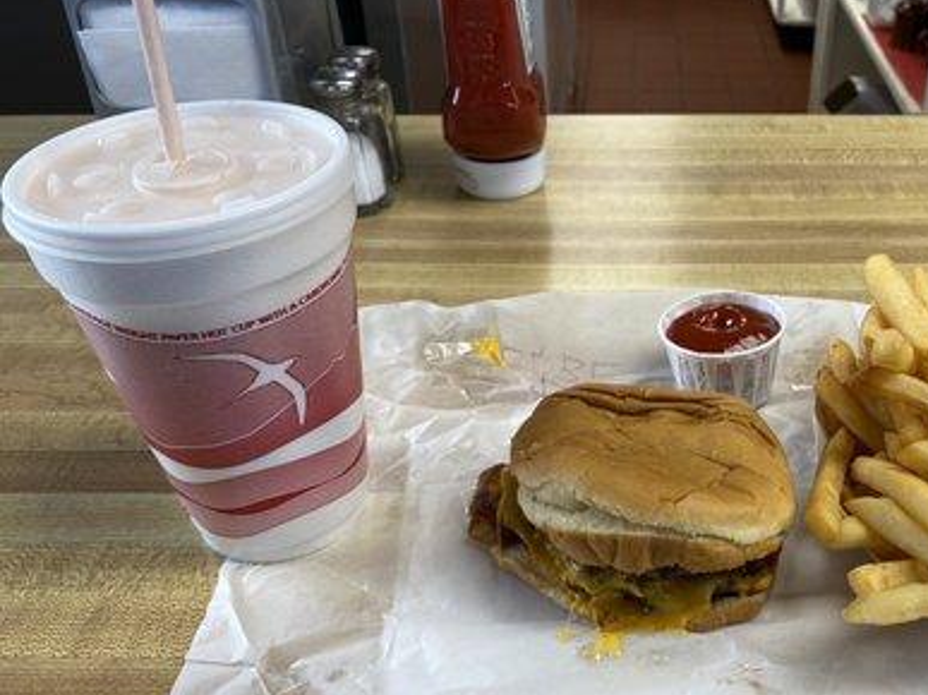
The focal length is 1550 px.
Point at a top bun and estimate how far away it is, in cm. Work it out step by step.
Location: (653, 478)
Endpoints: (511, 456), (792, 499)
Size in the image = √((792 - 511)² + (499 - 456)²) = 284 px
True size ≈ 9.6 cm
Depth = focal length · true size / size in the image = 1550 · 9.6 / 284 = 52.4 cm
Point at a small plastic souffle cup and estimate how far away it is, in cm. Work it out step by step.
Location: (725, 365)
Endpoints: (658, 331), (775, 365)
Size in the image = √((775 - 658)² + (365 - 331)²) = 122 px
True size ≈ 4.9 cm
Depth = focal length · true size / size in the image = 1550 · 4.9 / 122 = 62.3 cm
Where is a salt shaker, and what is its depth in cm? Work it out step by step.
Location: (360, 135)
Endpoints: (334, 70), (384, 204)
Size in the image = √((384 - 334)² + (204 - 70)²) = 143 px
True size ≈ 7.0 cm
Depth = focal length · true size / size in the image = 1550 · 7.0 / 143 = 75.9 cm
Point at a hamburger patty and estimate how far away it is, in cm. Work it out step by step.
Location: (598, 581)
Endpoints: (471, 526), (751, 614)
Size in the image = √((751 - 471)² + (614 - 526)²) = 294 px
True size ≈ 10.2 cm
Depth = focal length · true size / size in the image = 1550 · 10.2 / 294 = 53.8 cm
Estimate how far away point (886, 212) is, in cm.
78.1
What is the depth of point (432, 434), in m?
0.616
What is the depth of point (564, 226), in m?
0.769
